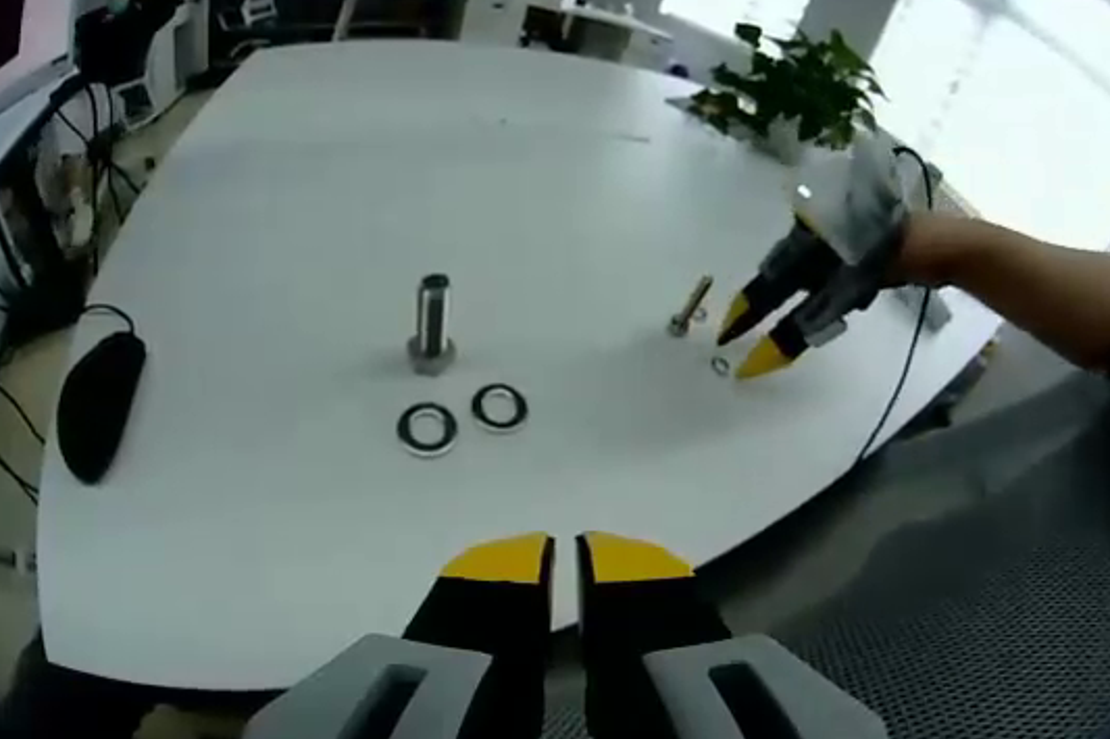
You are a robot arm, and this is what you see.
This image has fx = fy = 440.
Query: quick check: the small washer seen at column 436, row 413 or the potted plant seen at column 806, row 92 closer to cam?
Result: the small washer
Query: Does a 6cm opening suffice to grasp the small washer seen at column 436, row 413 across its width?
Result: yes
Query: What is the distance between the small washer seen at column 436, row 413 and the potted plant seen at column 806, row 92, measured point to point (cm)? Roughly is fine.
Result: around 105cm
